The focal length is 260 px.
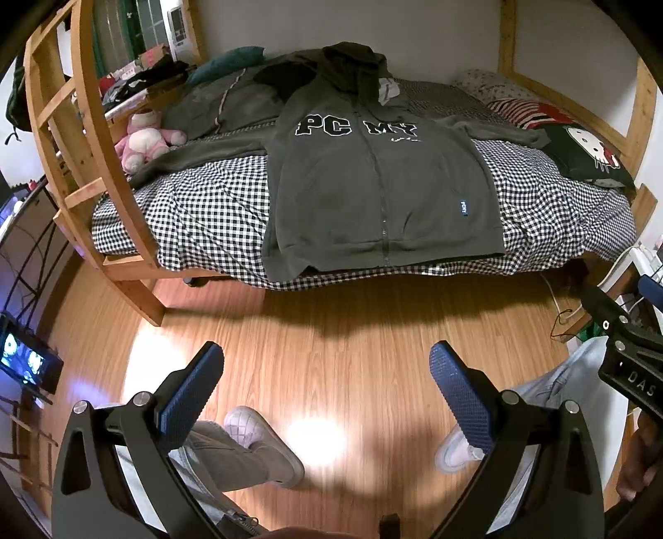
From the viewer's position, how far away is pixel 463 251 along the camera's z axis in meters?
0.46

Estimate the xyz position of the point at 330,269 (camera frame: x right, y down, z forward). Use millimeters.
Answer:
(4, -11, 465)

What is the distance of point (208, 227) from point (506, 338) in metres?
0.96

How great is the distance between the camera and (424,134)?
588mm

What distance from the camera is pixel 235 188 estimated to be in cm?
49.6

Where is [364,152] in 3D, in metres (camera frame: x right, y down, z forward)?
(0.079, -0.272, 0.518)

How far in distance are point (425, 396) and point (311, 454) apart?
1.201 ft

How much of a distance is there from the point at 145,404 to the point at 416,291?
892 mm

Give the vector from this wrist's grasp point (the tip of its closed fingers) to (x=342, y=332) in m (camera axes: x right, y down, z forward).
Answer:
(0.045, 0.147, 0.674)

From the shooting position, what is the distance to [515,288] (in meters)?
0.82

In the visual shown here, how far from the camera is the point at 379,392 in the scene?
67.8 centimetres

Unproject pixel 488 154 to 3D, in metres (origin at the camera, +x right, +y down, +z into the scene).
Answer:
(0.420, -0.318, 0.520)

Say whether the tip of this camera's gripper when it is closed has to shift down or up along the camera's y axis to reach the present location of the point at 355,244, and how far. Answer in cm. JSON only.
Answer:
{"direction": "up", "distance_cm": 9.1}

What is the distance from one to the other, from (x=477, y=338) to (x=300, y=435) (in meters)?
0.63

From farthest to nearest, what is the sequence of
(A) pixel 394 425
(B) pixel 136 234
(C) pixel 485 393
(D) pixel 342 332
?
(D) pixel 342 332 → (A) pixel 394 425 → (B) pixel 136 234 → (C) pixel 485 393

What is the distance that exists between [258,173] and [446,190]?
1.310 feet

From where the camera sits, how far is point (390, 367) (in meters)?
0.72

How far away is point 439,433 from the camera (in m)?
0.58

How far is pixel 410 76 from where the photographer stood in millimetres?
1145

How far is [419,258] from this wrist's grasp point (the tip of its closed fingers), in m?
0.39

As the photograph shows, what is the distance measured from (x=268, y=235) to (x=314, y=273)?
0.366 ft

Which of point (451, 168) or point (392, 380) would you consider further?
point (392, 380)

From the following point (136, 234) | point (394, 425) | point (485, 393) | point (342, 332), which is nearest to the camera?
point (485, 393)

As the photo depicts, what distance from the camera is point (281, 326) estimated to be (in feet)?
2.75

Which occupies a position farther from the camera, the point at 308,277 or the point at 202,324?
the point at 202,324

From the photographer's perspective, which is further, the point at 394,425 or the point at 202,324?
the point at 202,324

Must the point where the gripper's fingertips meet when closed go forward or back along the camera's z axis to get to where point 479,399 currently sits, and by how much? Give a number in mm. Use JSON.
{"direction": "back", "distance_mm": 62}
